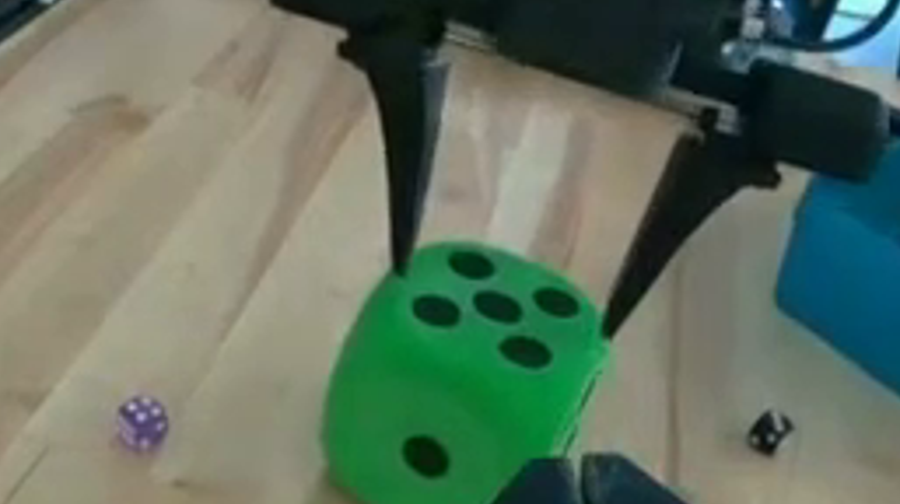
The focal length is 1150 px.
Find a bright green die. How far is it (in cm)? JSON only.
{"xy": [471, 365], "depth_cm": 35.5}
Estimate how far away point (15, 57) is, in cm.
58.7
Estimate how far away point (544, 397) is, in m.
0.356
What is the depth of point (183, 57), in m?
0.632
